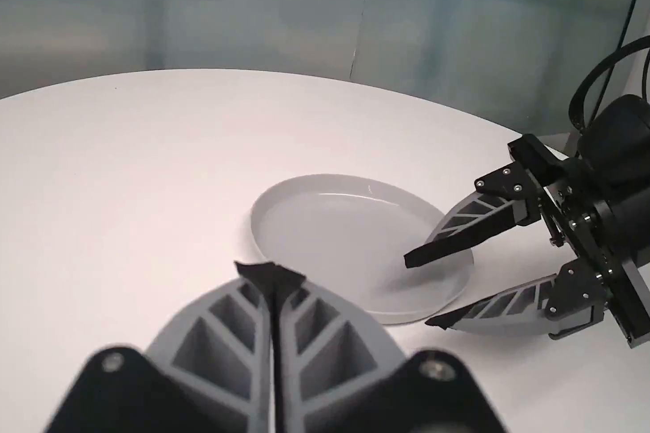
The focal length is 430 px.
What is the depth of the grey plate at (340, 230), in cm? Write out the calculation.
Actual span: about 18.2 cm
Edge pixels: (270, 188), (460, 293)
Span in the image = sqrt((460 - 270)^2 + (293 - 188)^2) = 217 px
Depth = focal length * actual span / span in the image = 430 * 18.2 / 217 = 36.1 cm
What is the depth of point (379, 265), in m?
0.345
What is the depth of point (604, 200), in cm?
20.9
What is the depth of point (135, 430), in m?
0.062
